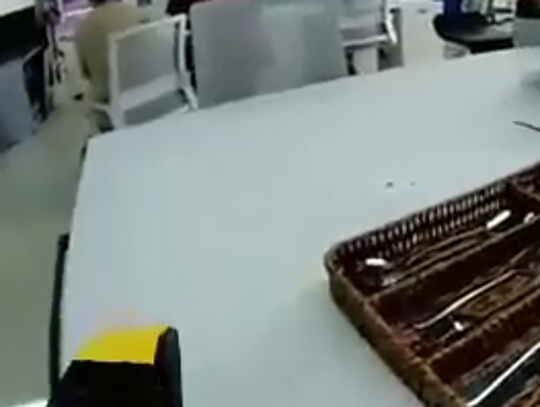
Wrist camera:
Tell me the distance from the camera to point (148, 103). -> 6 ft
How far into the scene is point (249, 52), counting from the camera? -> 4 ft
What's the depth to point (79, 202)? -> 2 ft
Range to point (270, 77)? -> 4 ft
What's the camera's distance to point (163, 103)? -> 6 ft
For point (107, 297) and point (93, 371), which is farther from the camera? -> point (107, 297)
